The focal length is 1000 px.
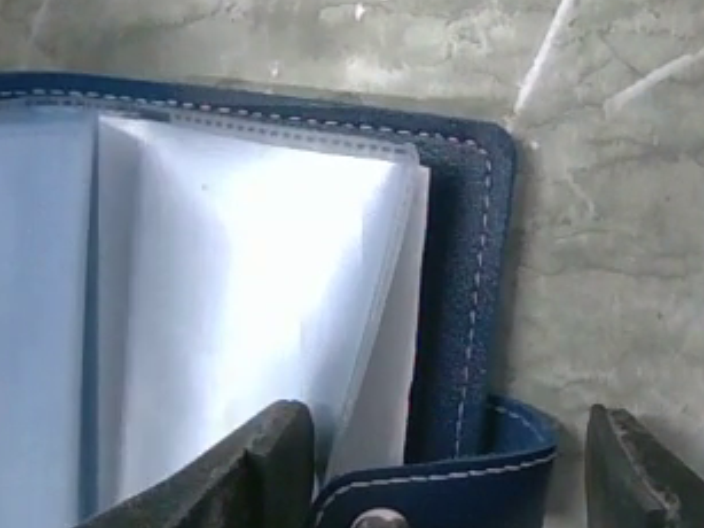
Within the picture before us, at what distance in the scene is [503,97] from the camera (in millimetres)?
150

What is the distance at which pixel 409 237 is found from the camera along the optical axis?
143mm

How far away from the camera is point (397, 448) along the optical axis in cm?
14.9

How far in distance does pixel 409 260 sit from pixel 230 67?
46 millimetres

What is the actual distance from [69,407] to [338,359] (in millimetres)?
45

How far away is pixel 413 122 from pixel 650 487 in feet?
0.237

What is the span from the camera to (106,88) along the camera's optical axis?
0.566 ft

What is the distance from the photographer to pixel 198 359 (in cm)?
15.6

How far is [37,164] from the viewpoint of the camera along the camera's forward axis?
14.9 centimetres

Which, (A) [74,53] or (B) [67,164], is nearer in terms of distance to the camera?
(B) [67,164]

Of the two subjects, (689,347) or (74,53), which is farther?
(74,53)

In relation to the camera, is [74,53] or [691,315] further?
[74,53]

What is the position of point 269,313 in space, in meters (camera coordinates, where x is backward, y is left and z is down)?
(-0.149, 0.012, 0.007)

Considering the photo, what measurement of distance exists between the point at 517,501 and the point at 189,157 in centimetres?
7.0

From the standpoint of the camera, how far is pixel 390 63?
0.155 meters

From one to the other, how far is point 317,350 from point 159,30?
6.0 centimetres

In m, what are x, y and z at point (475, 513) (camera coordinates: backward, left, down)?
(-0.139, -0.018, 0.035)

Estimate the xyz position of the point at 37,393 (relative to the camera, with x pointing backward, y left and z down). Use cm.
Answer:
(-15.6, 4.6, 2.0)

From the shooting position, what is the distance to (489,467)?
14.0 centimetres

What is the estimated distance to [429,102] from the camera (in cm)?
15.4

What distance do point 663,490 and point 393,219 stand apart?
0.188 ft
